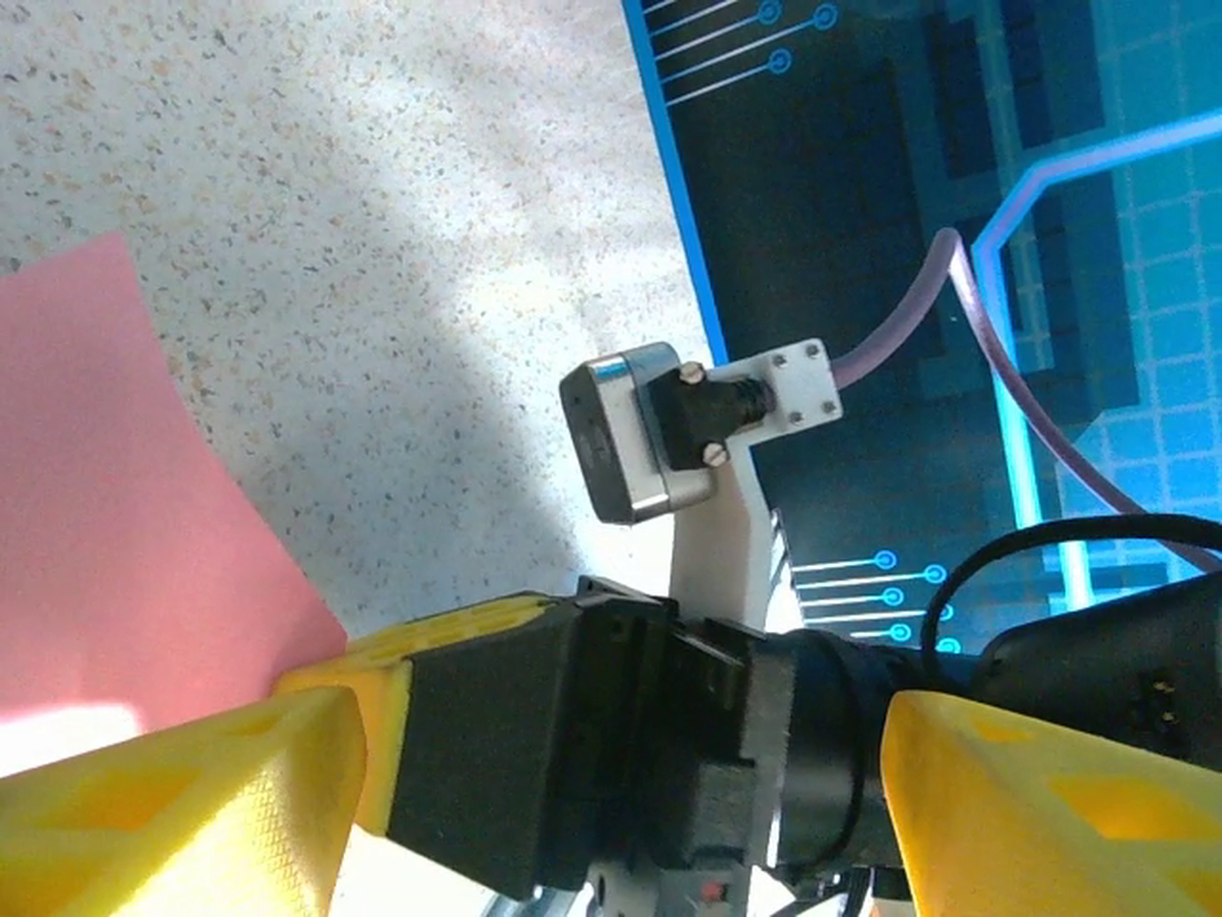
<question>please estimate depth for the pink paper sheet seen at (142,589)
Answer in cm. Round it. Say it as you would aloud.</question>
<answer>Sixteen centimetres</answer>
